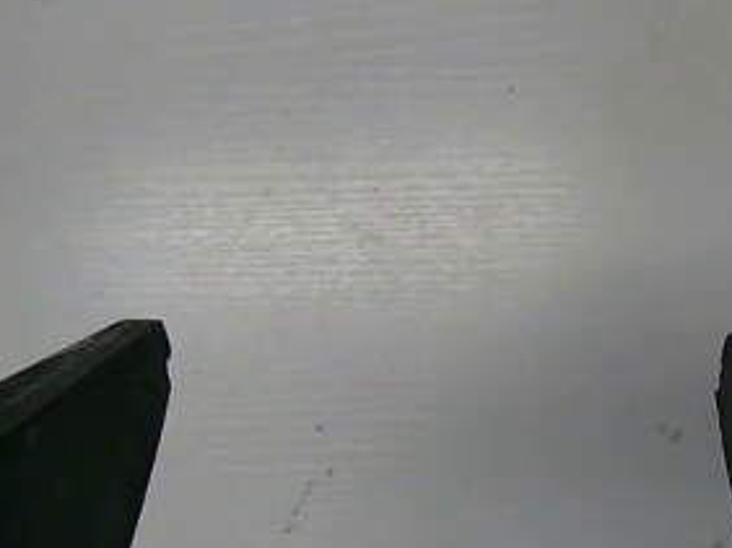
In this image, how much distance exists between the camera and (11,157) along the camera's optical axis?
0.38 metres

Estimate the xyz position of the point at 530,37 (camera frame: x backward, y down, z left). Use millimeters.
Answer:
(-341, -80, -56)

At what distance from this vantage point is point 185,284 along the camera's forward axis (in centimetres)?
36.4

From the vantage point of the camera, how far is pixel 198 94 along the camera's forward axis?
1.191 ft

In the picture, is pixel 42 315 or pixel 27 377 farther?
pixel 42 315

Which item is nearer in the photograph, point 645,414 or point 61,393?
point 61,393

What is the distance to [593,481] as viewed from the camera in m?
0.34

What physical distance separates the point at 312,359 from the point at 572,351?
0.290ft

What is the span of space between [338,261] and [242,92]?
2.68 inches

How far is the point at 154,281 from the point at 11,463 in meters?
0.26

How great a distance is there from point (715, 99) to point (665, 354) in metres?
0.09

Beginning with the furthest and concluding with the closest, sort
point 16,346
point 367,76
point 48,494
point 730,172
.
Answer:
1. point 16,346
2. point 367,76
3. point 730,172
4. point 48,494

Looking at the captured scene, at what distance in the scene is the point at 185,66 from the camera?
364mm

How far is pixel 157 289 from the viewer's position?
366mm

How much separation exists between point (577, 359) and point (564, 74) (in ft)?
0.32

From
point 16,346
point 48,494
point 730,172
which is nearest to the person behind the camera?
point 48,494

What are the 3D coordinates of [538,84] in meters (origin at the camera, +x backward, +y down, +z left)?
(-0.340, -0.064, -0.059)

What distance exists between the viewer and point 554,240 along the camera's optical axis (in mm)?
339

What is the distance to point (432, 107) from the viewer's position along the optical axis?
1.139ft

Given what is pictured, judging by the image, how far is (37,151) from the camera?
0.37m

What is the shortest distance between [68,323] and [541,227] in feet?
0.55

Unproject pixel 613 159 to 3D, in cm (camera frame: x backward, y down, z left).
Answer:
(-33.5, -3.8, -8.3)

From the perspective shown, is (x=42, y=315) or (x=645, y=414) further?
(x=42, y=315)
